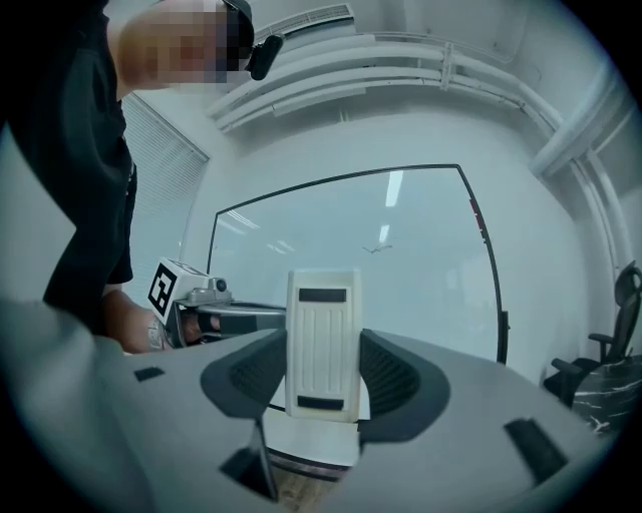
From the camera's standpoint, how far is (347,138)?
3.267 feet

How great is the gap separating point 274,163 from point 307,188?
817mm

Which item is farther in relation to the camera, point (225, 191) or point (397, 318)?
point (225, 191)

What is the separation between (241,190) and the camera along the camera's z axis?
1173 millimetres

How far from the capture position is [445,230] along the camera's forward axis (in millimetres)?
419

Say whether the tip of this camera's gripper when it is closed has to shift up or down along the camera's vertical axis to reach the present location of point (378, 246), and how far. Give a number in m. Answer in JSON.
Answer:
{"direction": "up", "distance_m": 0.082}

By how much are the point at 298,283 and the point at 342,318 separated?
0.139 feet

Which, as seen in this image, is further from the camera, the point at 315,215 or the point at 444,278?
the point at 315,215

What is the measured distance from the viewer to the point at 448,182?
0.44 m

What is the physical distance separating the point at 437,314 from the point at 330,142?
1285 mm

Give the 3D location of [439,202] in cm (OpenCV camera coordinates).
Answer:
(41.2, -18.7, 44.1)

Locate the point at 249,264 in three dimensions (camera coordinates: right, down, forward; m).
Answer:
(-0.310, 0.035, 0.600)

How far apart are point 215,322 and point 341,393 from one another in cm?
14.1

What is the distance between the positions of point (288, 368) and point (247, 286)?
0.56 metres

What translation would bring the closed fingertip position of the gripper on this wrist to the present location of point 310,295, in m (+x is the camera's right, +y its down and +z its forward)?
(-0.002, -0.023, 0.005)

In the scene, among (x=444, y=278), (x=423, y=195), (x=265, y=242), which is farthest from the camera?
(x=265, y=242)

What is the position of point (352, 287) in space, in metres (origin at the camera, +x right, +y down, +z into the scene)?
(0.023, 0.024, 0.113)

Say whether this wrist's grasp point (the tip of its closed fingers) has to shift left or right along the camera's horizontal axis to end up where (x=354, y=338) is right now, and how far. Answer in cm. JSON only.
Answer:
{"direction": "right", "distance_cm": 3.0}

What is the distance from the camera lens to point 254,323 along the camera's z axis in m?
0.14

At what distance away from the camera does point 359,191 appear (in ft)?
1.74

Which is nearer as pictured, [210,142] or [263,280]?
[263,280]

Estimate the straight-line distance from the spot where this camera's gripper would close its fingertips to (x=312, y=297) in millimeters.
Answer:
23

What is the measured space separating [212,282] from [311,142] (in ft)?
4.37

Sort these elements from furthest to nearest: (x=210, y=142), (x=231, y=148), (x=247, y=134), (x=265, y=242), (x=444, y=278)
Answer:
(x=247, y=134) > (x=231, y=148) > (x=210, y=142) > (x=265, y=242) > (x=444, y=278)

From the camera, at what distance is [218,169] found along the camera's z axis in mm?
1084

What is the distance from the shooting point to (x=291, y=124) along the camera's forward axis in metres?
1.23

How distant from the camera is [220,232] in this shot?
2.302ft
